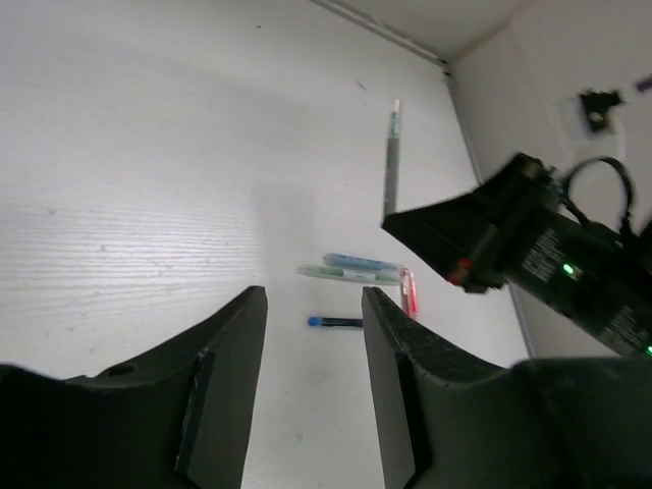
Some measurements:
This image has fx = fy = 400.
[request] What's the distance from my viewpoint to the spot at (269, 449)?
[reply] 329 mm.
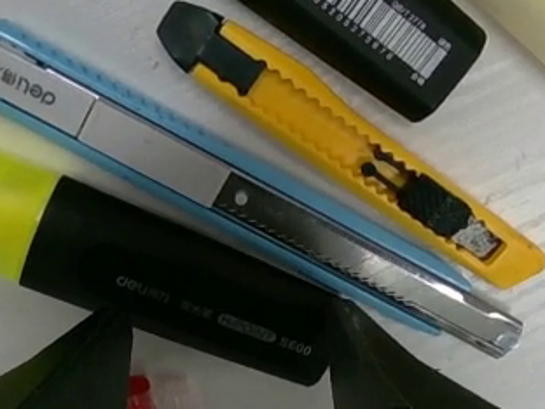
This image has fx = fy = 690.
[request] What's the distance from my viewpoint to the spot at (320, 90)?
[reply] 149 mm.
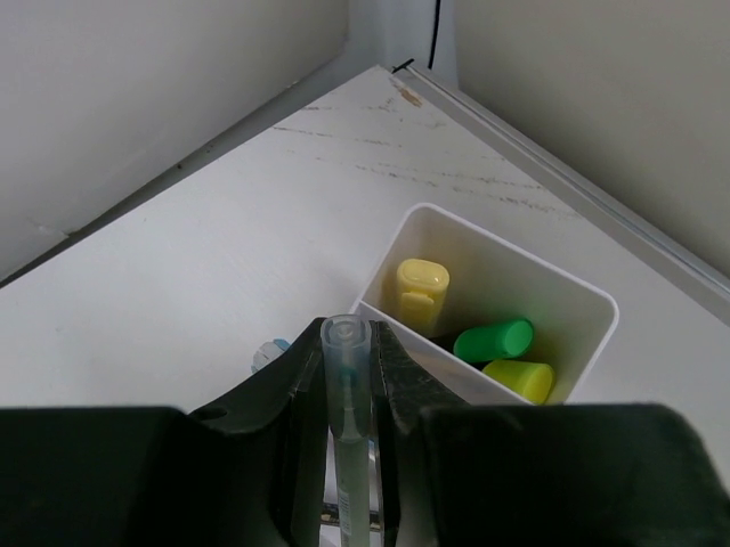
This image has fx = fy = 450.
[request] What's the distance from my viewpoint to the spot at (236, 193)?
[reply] 374 mm.
